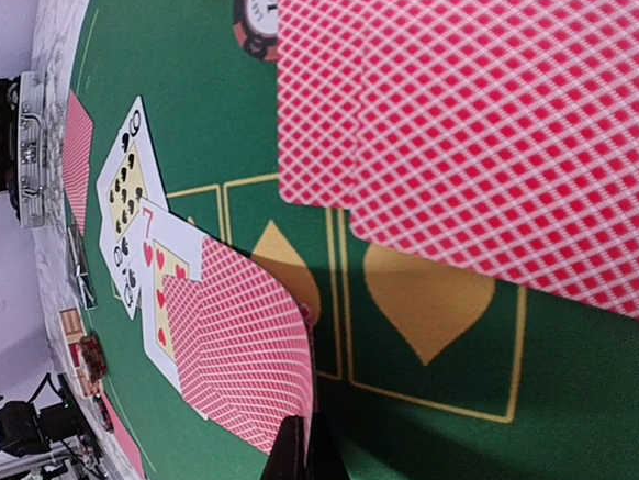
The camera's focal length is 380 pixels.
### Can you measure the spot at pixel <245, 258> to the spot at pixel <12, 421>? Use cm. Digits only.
59.6

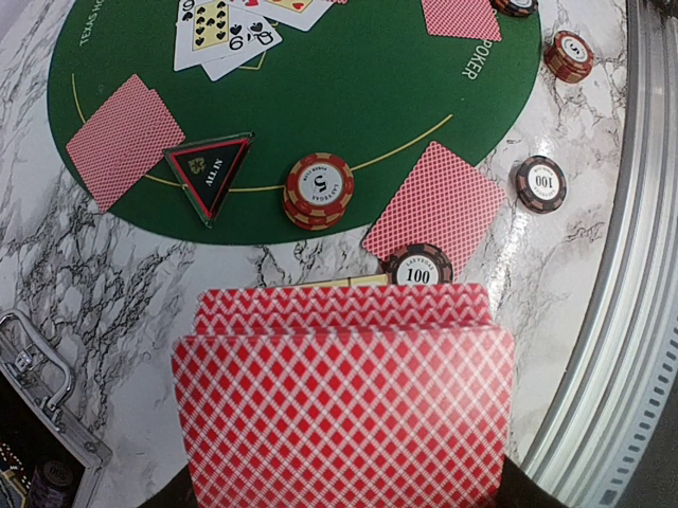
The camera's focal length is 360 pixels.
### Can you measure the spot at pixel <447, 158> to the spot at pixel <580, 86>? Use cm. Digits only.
15.3

